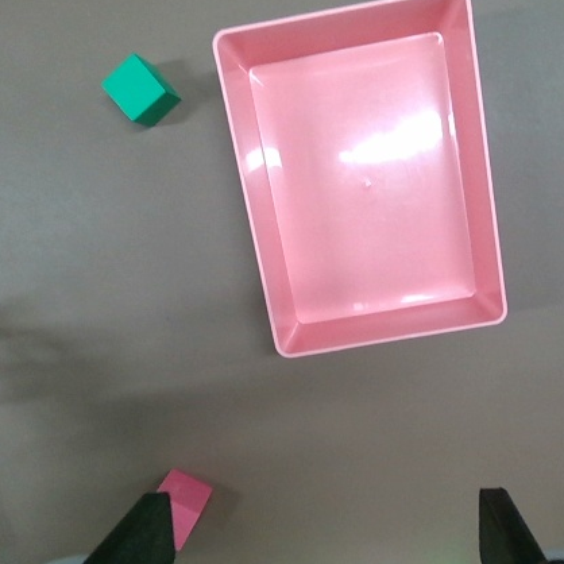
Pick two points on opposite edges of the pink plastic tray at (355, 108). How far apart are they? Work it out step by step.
True size ~ 32.7 cm
Edges: (338, 9), (400, 338)
Apparent size = sqrt((400 - 338)**2 + (338 - 9)**2) = 335 px
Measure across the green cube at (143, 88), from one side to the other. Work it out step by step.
True size ~ 5.4 cm
Edges: (122, 108), (159, 74)
Apparent size = sqrt((159 - 122)**2 + (108 - 74)**2) = 50 px
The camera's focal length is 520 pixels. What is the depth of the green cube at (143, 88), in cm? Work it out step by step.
Distance from the camera = focal length * true size / apparent size = 520 * 5.4 / 50 = 56.2 cm
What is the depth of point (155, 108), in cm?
55.8
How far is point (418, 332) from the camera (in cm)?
54.8
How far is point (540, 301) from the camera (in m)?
0.635
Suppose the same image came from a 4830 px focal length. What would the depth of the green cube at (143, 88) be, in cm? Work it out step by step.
Distance from the camera = focal length * true size / apparent size = 4830 * 5.4 / 50 = 521.6 cm
